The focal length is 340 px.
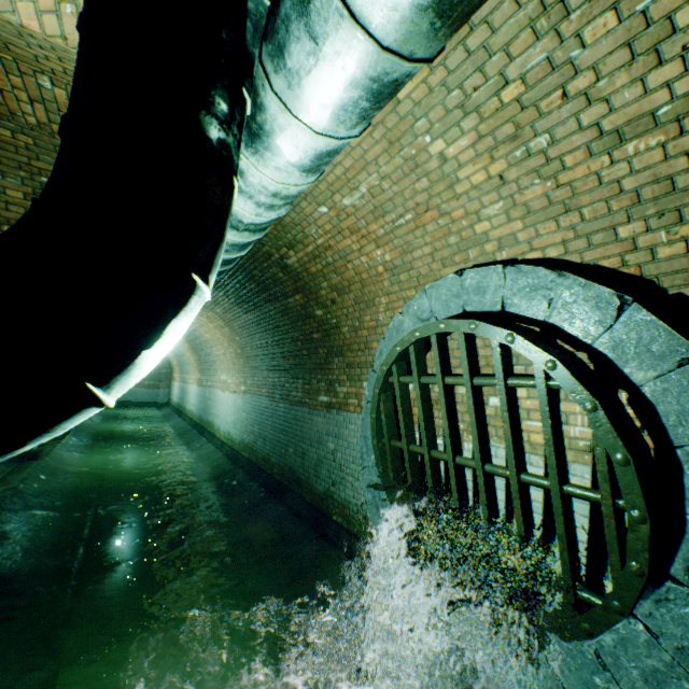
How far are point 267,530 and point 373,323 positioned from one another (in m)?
3.97

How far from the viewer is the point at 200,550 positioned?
5449 millimetres

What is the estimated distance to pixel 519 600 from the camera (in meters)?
2.83

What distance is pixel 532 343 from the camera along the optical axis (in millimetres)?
2311

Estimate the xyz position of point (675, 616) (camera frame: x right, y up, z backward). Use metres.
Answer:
(1.78, -1.46, -1.86)

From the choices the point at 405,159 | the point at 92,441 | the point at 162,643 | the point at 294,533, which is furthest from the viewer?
the point at 92,441

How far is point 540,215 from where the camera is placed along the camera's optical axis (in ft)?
8.32

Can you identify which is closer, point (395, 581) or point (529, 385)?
point (529, 385)

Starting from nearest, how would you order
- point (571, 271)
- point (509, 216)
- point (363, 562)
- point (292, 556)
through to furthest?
point (571, 271) → point (509, 216) → point (363, 562) → point (292, 556)

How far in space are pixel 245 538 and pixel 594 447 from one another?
5350 mm

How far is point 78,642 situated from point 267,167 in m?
4.78

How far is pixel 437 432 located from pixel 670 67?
3.17m

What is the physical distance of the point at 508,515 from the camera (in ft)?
9.82

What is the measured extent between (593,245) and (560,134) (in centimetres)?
77

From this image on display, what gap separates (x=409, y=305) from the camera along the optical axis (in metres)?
3.70

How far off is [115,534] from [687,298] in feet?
25.5

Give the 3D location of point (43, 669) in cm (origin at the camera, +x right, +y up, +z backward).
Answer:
(-257, -278, -295)

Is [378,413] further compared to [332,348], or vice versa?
[332,348]

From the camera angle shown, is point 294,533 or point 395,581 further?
point 294,533

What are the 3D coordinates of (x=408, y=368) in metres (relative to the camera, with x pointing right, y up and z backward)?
(0.75, -0.28, -4.02)

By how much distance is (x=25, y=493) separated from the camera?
6211mm

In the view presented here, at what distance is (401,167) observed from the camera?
2.97 m

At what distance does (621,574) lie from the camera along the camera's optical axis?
202 centimetres
